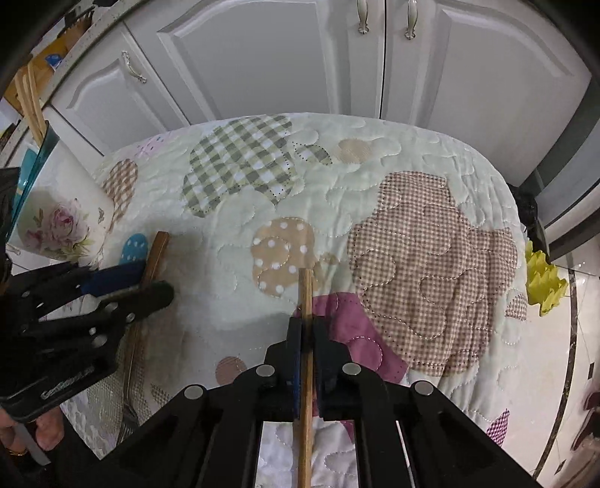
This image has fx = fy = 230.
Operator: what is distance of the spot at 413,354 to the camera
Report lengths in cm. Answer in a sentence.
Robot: The spot at 413,354 lies at roughly 11.0 cm from the camera.
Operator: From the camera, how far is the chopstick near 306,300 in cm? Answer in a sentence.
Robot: Along the camera's viewing axis, the chopstick near 306,300 is 12.6 cm out.
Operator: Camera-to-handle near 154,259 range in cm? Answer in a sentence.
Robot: Relative to the camera, the handle near 154,259 sits at a depth of 15.2 cm.
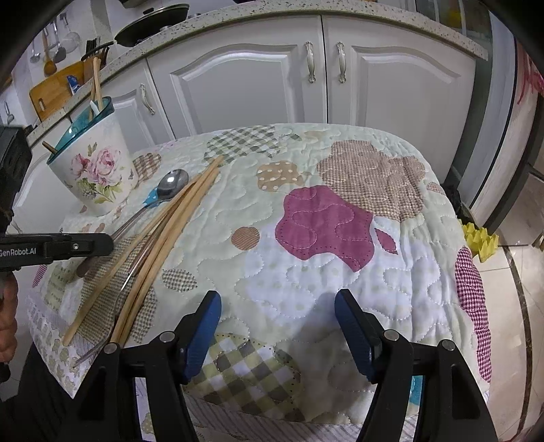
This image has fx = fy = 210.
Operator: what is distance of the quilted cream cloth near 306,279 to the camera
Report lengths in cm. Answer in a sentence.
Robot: The quilted cream cloth near 306,279 lies at roughly 13.0 cm from the camera.
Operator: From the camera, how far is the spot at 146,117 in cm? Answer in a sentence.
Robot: Along the camera's viewing axis, the spot at 146,117 is 46.5 cm out.
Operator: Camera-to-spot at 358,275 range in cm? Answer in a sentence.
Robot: Relative to the camera, the spot at 358,275 sits at a depth of 12.5 cm.
